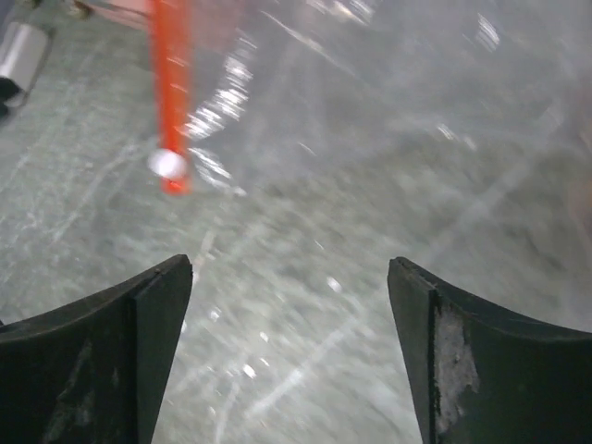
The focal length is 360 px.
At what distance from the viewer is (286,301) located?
0.889ft

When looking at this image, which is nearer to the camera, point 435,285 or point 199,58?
point 435,285

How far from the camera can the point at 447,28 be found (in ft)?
0.83

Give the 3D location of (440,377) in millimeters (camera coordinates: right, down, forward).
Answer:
(35, 40, 92)

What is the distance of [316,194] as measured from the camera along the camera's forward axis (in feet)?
0.90

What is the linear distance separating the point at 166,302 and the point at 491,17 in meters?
0.27

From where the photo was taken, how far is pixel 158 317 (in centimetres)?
10.3

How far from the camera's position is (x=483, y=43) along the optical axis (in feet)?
0.79

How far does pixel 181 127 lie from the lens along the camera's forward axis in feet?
0.67

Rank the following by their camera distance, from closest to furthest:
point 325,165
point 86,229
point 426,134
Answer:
point 426,134 < point 325,165 < point 86,229

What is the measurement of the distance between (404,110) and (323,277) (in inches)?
5.20

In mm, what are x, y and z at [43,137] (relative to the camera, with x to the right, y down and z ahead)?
(-318, -100, 440)

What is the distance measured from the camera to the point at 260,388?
0.881 feet

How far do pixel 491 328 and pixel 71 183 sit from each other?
44.9 cm

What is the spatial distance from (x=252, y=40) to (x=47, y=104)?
0.30 metres

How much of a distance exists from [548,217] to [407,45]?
0.497 feet

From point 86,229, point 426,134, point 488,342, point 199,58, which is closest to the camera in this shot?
point 488,342

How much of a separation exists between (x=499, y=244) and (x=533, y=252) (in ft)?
0.06

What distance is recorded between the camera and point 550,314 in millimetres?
202

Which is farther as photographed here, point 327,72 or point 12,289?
point 12,289

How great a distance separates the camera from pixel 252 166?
30.3 cm

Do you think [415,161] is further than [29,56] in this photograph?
No

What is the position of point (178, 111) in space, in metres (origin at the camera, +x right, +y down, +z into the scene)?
(-0.071, -0.061, 0.205)
